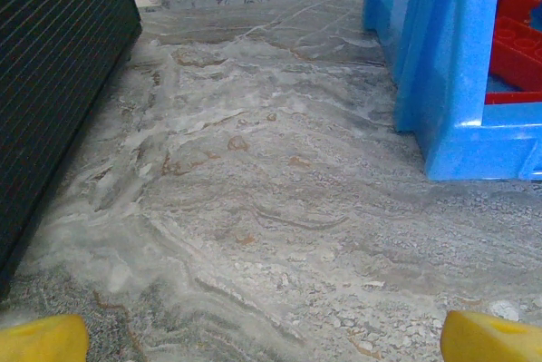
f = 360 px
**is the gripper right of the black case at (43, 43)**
Yep

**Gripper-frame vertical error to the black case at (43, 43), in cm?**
6.6 up

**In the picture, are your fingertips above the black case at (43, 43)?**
Nope

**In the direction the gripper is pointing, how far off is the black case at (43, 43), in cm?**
14.3

